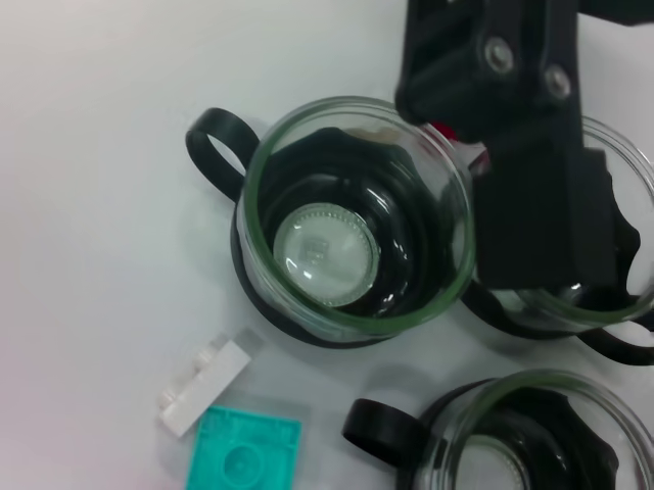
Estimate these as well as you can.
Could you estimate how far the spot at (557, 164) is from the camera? 97 millimeters
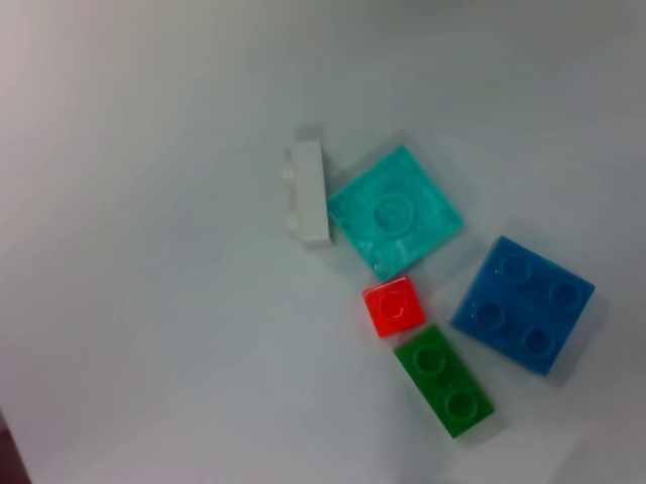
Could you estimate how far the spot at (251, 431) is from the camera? 195 millimeters
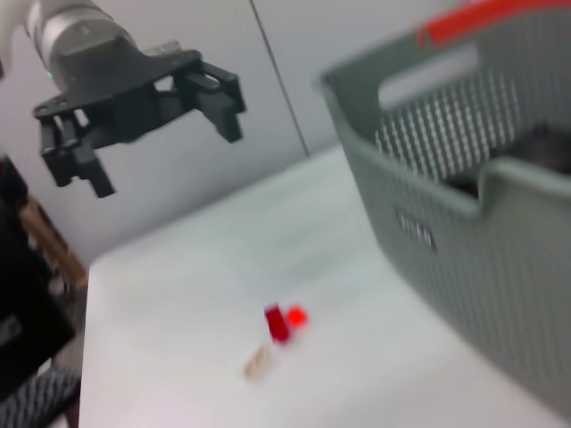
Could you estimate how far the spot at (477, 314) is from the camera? 359 millimeters
